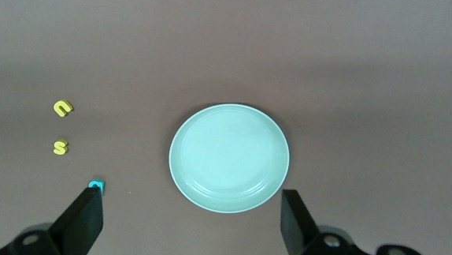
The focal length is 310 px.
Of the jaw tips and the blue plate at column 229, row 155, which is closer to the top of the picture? the blue plate at column 229, row 155
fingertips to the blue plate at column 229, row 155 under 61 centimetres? yes
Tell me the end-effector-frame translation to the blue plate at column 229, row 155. right 4.0 centimetres / down 10.1 centimetres / forward 34.9 centimetres
